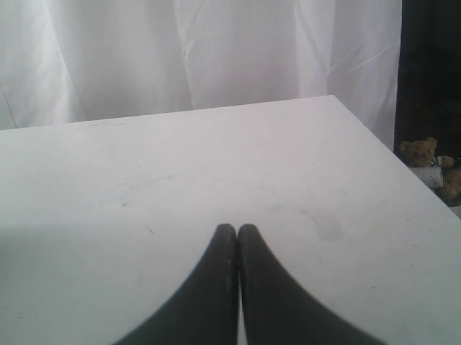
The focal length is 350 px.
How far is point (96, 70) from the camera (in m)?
0.747
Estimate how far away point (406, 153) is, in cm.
175.8
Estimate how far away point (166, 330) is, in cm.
6.3
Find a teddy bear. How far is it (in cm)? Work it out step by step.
Pixel: (418, 154)
Opposite edges: (426, 139), (426, 166)
Size in the image = 166 - 139 = 27 px
Actual size ≈ 13.4 cm
Distance = focal length * actual size / size in the image = 350 * 13.4 / 27 = 173.7 cm
